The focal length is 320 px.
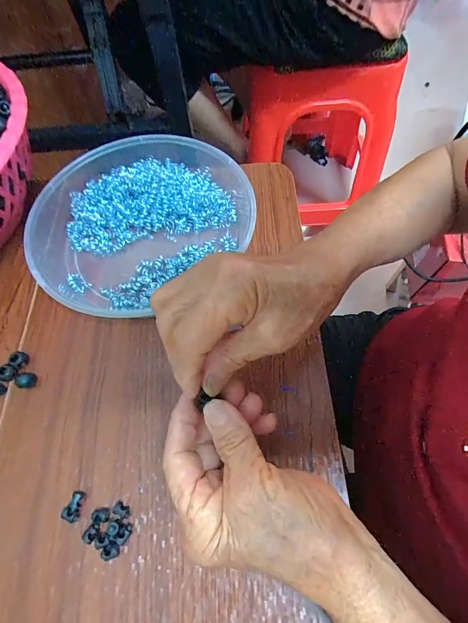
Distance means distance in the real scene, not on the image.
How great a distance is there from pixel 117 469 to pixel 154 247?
22.1 centimetres

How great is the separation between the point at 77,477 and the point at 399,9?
794 millimetres

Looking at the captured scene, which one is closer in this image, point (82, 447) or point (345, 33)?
point (82, 447)

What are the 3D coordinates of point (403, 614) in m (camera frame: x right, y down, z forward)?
(0.082, 0.146, 0.155)

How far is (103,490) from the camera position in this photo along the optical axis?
25.6 cm

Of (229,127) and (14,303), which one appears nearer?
(14,303)

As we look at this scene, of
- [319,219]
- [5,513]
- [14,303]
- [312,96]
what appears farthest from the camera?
[319,219]

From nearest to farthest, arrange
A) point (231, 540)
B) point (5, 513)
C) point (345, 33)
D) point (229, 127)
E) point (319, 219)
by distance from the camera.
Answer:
point (231, 540) → point (5, 513) → point (345, 33) → point (229, 127) → point (319, 219)

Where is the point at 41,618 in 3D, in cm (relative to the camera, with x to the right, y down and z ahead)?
(-13.5, 21.5, 22.4)

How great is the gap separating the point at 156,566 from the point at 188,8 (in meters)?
0.774

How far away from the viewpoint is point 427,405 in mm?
255

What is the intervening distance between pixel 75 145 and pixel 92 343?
401 millimetres

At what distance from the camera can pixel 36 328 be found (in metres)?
0.316

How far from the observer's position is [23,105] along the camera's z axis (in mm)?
309

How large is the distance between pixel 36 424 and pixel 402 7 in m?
0.793

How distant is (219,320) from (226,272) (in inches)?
0.95

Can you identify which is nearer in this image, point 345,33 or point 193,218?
point 193,218

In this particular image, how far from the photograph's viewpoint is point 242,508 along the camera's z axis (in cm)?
15.7

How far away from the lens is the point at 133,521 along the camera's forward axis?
243mm

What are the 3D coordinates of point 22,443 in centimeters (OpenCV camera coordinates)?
(-18.2, 11.4, 27.4)

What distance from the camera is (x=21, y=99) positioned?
31.6 cm

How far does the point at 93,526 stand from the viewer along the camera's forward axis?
0.236 meters

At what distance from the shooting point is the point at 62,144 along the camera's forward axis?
52.5 centimetres
